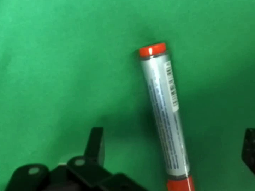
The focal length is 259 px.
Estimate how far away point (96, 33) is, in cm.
16.3
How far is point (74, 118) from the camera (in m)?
0.175
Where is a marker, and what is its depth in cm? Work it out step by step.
Location: (166, 116)
Edge pixels: (155, 122), (179, 117)
Size in the image = √((179 − 155)² + (122 − 117)²) = 25 px
Actual size ≈ 1.6 cm
Distance from the camera = focal length × actual size ÷ size in the image = 259 × 1.6 ÷ 25 = 16.6 cm
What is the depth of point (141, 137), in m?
0.184
